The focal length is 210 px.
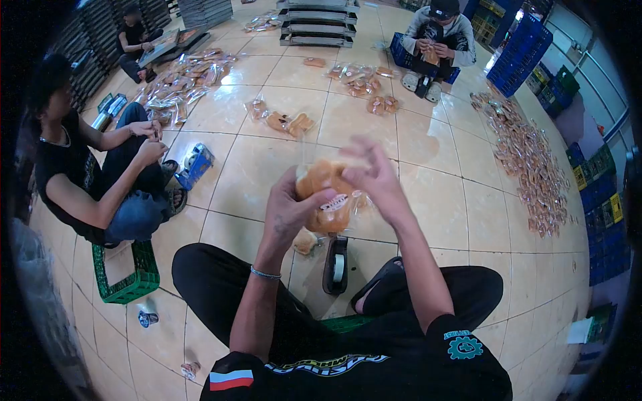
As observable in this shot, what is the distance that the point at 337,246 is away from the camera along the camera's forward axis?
0.683 m

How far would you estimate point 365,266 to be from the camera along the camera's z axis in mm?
737

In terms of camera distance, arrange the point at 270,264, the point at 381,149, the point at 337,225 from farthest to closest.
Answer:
the point at 337,225 > the point at 381,149 > the point at 270,264

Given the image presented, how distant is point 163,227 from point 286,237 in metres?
0.784

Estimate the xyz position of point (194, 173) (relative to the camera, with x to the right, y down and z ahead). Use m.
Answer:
(-0.576, -0.105, 0.753)

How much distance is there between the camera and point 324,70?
115.1 cm

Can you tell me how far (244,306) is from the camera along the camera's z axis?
0.275 meters

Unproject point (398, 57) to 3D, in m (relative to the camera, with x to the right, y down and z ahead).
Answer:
(0.568, -1.124, 1.292)

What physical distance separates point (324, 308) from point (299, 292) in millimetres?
108

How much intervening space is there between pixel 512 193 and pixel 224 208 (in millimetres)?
1714

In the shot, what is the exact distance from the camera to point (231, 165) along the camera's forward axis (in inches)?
32.90

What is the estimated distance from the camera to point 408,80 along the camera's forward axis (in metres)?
1.185

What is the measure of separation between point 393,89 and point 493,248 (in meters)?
1.154

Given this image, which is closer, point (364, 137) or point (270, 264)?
point (270, 264)

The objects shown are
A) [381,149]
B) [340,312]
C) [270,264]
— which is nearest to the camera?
[270,264]

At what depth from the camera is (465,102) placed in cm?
125.3

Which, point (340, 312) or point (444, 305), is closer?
point (444, 305)

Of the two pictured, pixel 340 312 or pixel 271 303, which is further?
pixel 340 312

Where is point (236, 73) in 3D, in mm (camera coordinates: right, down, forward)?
(-617, -839, 1108)

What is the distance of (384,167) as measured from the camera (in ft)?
1.020

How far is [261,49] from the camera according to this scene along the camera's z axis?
1282 mm

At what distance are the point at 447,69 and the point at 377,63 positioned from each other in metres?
0.529

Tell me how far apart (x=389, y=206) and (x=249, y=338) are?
312 mm
